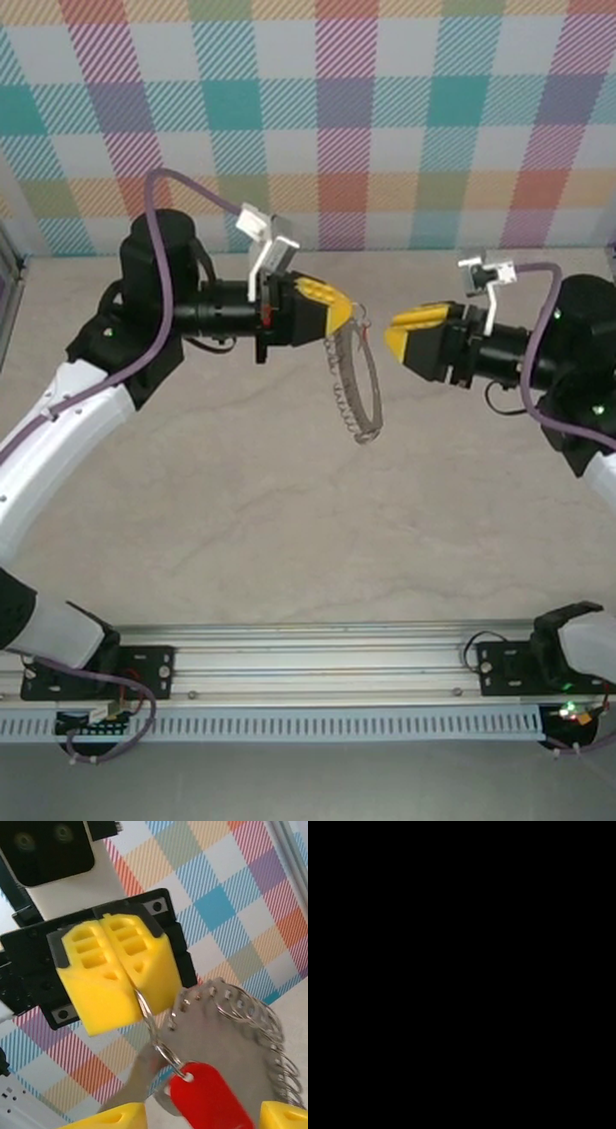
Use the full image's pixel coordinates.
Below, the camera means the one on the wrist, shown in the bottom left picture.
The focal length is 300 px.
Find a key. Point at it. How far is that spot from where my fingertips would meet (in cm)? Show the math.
Where the fingertips would meet: at (201, 1117), depth ≈ 9.3 cm
Key: at (212, 1110), depth ≈ 12.3 cm
Forward = object depth − fingertip depth = 12.3 − 9.3 = 3.0 cm
Right of the fingertips ≈ 0.5 cm
Down from the fingertips ≈ 0.8 cm
Total distance = √(forward² + right² + down²) = √(3.0² + 0.5² + 0.8²) = 3.1 cm
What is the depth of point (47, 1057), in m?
0.75
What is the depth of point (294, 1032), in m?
0.69
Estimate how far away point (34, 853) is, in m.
0.14
